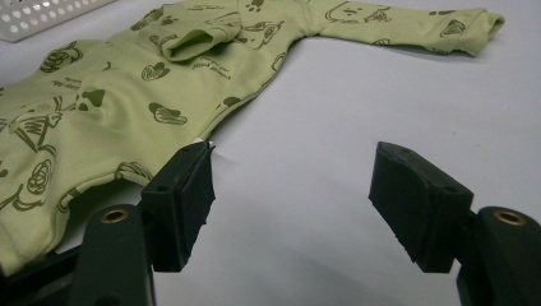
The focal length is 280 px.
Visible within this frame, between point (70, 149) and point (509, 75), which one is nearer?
point (70, 149)

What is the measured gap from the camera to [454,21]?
249 millimetres

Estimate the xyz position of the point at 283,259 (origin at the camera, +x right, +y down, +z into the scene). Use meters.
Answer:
(0.007, 0.050, 0.131)

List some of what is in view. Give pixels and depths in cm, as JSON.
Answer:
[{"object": "basket", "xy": [44, 15], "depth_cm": 40.1}, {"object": "table", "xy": [332, 128], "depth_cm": 19.1}]

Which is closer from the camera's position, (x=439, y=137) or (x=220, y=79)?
(x=439, y=137)

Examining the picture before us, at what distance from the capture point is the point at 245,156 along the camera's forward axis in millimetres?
181

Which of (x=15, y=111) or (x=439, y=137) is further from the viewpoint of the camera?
(x=15, y=111)

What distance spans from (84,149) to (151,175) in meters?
0.04

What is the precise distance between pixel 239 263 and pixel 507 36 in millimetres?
306

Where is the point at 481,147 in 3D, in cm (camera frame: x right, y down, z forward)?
(12.7, -0.3, 16.5)

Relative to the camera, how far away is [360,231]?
0.14m

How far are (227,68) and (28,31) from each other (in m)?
0.35

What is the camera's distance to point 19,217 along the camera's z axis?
0.479 feet

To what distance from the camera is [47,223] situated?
0.14m

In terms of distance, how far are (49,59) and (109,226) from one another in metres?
0.33

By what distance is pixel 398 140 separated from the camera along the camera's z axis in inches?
6.93

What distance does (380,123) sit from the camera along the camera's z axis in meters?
0.19

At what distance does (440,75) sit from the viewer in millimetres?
220
